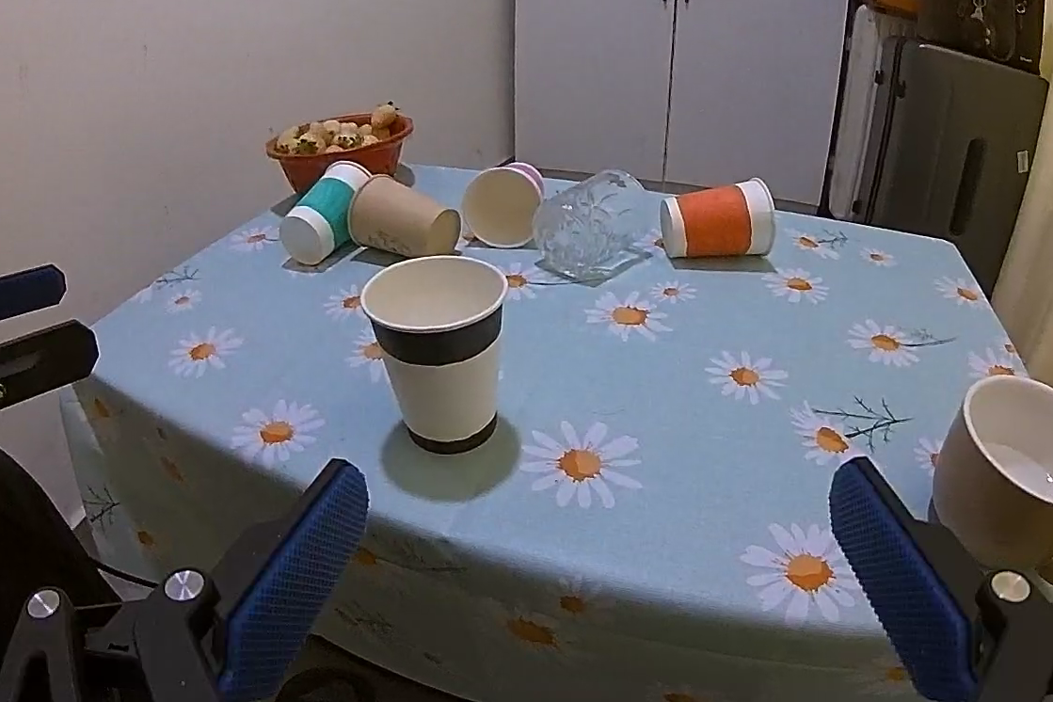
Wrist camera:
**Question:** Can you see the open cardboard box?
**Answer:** no

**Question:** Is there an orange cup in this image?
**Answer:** yes

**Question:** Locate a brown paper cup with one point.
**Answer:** x=405, y=218

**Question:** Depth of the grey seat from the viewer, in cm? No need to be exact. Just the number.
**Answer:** can't see any grey seat

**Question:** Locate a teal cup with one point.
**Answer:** x=324, y=211

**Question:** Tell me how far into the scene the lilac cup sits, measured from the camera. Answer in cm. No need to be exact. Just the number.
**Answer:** 51

